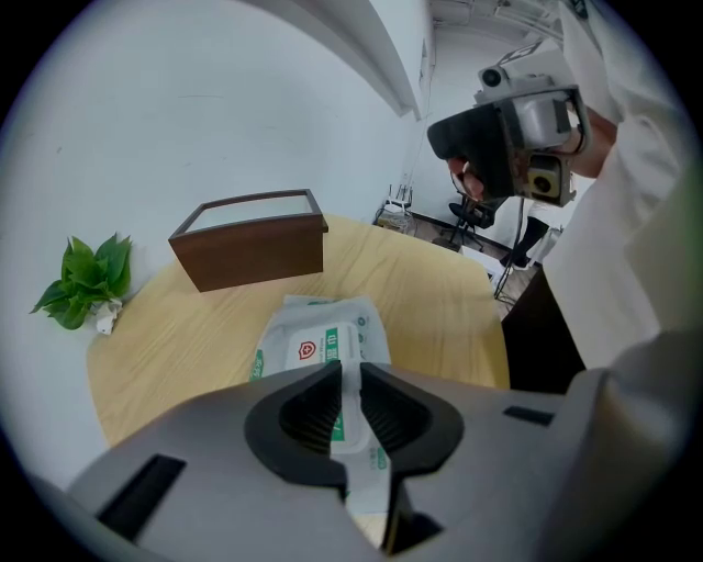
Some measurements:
Looking at this photo, what's the depth of pixel (209, 206) in cm? Answer in JSON. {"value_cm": 22.4}
Length of the straight line joining pixel (344, 240) and pixel (320, 273) in cm? Answer in JSON. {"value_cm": 11.2}
farther from camera: pixel (320, 273) than pixel (408, 220)? Answer in JSON. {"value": false}
is pixel (427, 344) closer than 31 cm to the camera
Answer in JSON. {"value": true}
Say the depth of pixel (476, 313). Report lengths in cm. Answer in JSON. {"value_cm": 23.3}
Guess how far pixel (460, 208) is from the lens. Report lengths in cm. Answer in JSON. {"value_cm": 204.5}
